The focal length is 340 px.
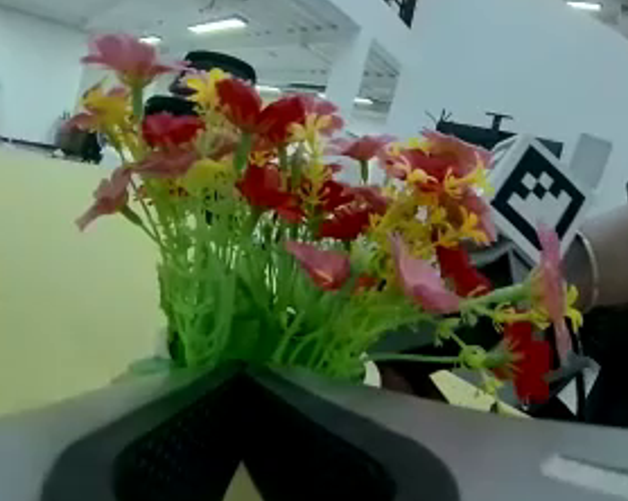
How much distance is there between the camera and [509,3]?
301.6cm

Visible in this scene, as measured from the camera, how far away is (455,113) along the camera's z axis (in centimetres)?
344.8

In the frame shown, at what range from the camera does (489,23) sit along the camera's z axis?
315.6cm

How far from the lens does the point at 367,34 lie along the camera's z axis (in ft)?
10.350
